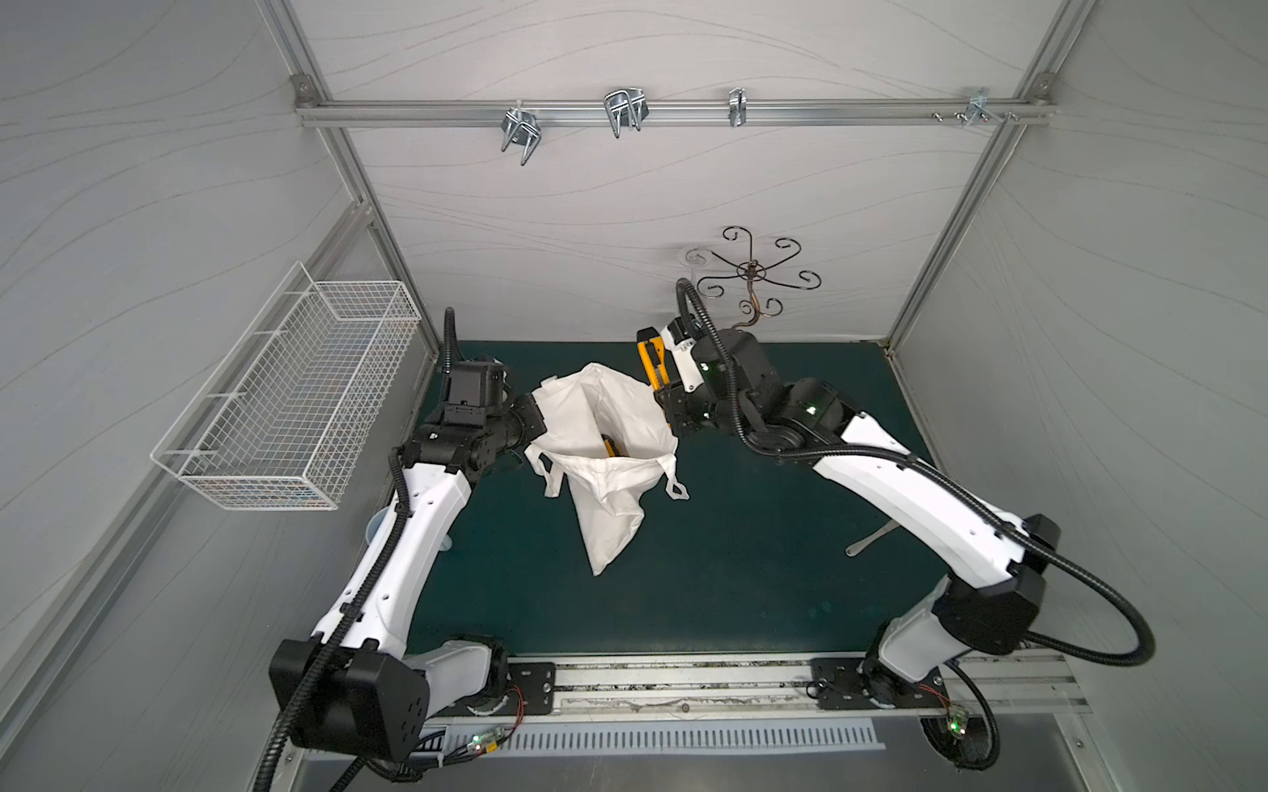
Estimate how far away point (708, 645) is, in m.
0.793
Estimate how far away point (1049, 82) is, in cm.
79.1
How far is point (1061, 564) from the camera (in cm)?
40.2
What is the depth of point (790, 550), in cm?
89.8
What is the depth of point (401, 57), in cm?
78.3
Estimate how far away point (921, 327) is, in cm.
118.9
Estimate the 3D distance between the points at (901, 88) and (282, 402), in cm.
111.1
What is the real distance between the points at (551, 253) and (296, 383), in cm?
55.9
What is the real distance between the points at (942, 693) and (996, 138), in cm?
94.6
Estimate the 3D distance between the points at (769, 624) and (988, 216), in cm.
87.9
